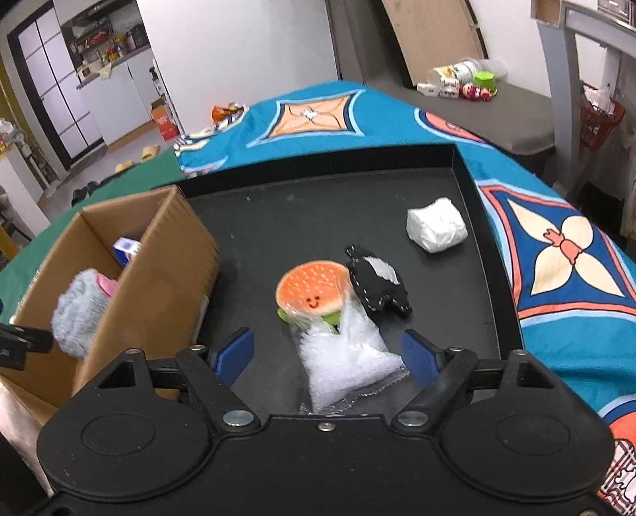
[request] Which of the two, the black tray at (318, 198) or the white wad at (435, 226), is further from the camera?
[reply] From the camera's viewpoint, the farther of the black tray at (318, 198) and the white wad at (435, 226) is the black tray.
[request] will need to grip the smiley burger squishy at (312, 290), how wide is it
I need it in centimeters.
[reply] The true width of the smiley burger squishy at (312, 290) is 5.7 centimeters.
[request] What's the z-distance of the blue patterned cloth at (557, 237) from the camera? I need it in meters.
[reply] The depth of the blue patterned cloth at (557, 237) is 0.224 meters.
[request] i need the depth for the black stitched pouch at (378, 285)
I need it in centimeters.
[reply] The black stitched pouch at (378, 285) sits 19.8 centimeters from the camera.
